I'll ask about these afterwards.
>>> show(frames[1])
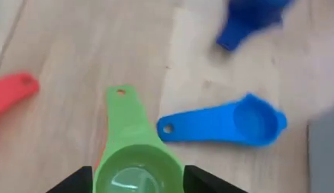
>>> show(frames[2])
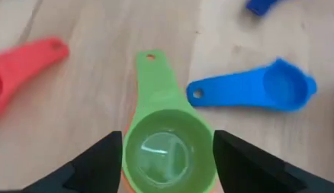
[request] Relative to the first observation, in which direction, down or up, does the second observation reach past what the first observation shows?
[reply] down
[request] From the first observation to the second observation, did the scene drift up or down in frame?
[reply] up
